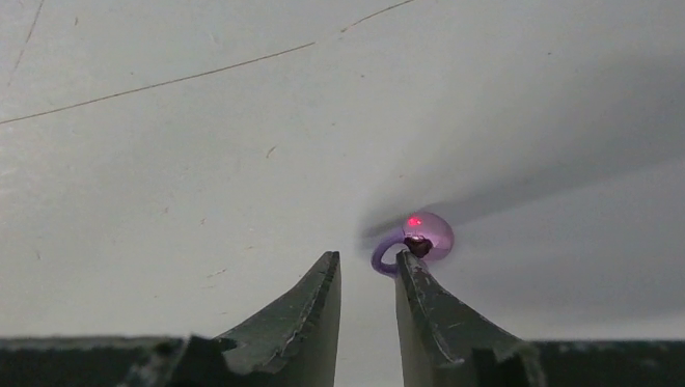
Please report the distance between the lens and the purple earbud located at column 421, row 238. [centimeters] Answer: 15.4 centimeters
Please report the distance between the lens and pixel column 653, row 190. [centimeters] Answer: 15.1 centimeters
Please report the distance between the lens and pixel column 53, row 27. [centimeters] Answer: 12.7 centimeters
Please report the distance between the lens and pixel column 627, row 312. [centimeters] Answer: 17.4 centimeters
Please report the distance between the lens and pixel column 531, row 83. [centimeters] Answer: 13.4 centimeters
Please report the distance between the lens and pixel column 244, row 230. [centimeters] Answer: 15.5 centimeters
